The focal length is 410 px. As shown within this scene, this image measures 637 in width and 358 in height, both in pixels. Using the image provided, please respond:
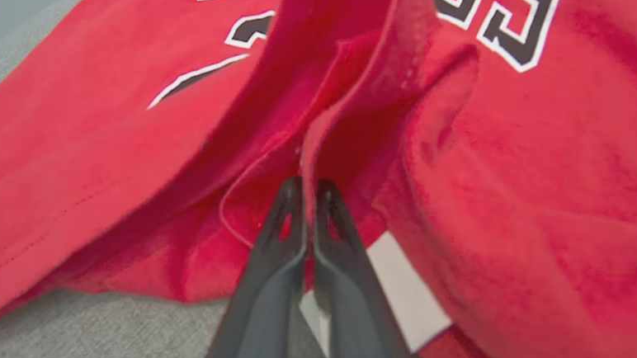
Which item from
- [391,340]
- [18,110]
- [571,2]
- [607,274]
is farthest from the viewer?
[18,110]

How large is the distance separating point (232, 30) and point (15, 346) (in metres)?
0.136

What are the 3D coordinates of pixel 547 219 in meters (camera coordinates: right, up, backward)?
(0.055, -0.010, -0.100)

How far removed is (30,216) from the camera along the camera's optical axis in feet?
0.363

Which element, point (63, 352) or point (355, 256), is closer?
point (355, 256)

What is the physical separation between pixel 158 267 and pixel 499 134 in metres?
0.107

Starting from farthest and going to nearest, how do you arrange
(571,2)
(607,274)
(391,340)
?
(571,2) → (607,274) → (391,340)

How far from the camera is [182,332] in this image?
0.362 ft

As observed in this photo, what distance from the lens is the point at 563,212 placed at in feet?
0.337

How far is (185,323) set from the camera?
0.111 meters

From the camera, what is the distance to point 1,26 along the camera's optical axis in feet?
1.401

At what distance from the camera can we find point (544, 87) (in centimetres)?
13.1

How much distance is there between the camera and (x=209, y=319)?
0.366 feet

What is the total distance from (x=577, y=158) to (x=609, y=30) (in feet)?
0.170

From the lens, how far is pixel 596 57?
134mm

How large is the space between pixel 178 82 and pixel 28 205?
0.069 m

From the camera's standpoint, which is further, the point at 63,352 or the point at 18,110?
the point at 18,110

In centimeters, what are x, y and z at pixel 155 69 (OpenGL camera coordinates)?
(-6.7, 4.5, -15.9)

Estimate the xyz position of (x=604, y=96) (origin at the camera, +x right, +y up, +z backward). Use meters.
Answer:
(0.088, 0.026, -0.127)

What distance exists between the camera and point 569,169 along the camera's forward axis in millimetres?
116

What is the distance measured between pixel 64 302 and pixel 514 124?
0.148 metres
